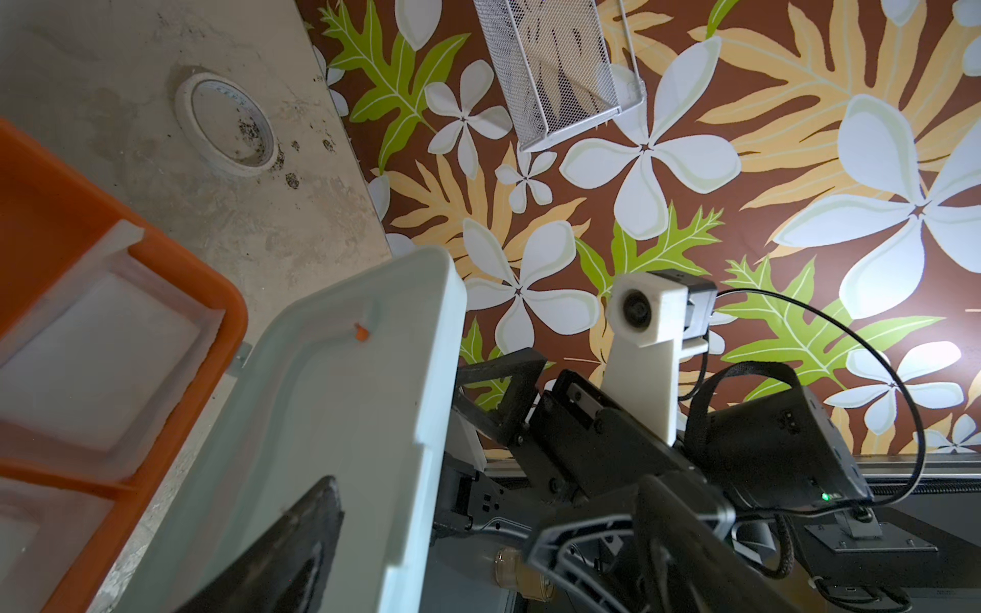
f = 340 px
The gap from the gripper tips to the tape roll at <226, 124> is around 18 inches.
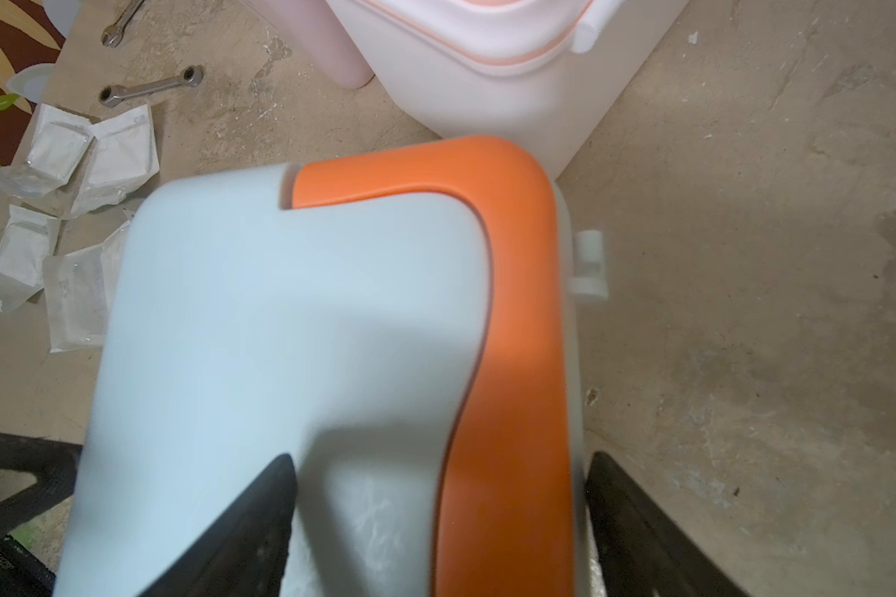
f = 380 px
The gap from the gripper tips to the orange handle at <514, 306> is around 2 inches.
